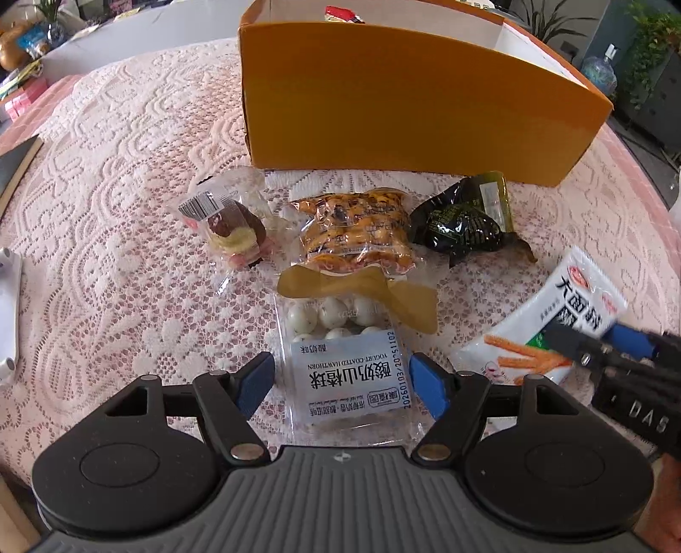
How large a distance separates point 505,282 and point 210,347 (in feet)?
0.627

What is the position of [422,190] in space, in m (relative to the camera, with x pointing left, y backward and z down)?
(-0.060, -0.228, -0.070)

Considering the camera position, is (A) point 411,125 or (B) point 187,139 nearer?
(A) point 411,125

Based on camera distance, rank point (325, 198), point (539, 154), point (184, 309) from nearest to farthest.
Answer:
1. point (184, 309)
2. point (325, 198)
3. point (539, 154)

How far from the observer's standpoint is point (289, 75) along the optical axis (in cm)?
15.2

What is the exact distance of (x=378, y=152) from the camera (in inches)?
8.47

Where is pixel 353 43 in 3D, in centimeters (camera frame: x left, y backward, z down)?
(-0.6, -13.6, -13.1)

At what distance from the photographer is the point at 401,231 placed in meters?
0.182

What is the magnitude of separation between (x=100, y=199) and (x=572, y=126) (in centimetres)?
39.0

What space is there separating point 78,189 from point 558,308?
0.383 meters

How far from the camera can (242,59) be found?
137 mm

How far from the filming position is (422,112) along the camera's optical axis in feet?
0.599

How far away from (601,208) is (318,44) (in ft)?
1.091

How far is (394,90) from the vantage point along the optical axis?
0.545 ft

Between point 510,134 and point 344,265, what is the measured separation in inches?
6.62

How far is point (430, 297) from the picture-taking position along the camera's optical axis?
0.549 ft

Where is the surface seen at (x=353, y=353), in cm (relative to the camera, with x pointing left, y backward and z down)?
(-0.5, -14.8, 3.3)

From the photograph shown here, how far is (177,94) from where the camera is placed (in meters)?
0.268

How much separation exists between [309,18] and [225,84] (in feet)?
0.394

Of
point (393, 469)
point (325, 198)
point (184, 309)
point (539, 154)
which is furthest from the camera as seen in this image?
point (539, 154)

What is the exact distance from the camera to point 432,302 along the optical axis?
0.167 m

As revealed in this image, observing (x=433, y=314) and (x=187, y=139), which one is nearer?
(x=433, y=314)

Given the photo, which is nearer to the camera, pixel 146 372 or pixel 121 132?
pixel 146 372
